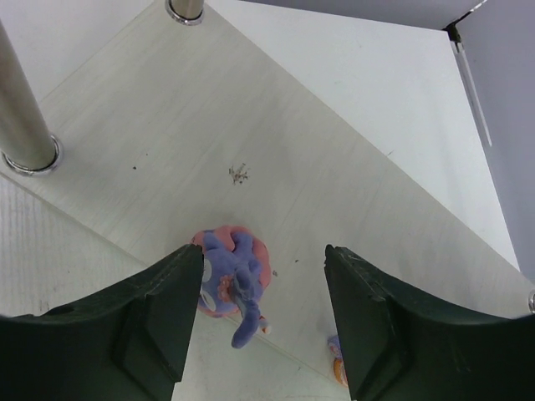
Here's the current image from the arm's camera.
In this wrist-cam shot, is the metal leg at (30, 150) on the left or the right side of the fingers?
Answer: To center on the metal leg at (30, 150), the arm must translate left.
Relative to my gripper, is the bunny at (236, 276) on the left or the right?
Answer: Compared with the jaws, the bunny at (236, 276) is off to the left.
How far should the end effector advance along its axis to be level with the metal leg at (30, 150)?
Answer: The axial distance from the jaws to the metal leg at (30, 150) is 1.9 inches.
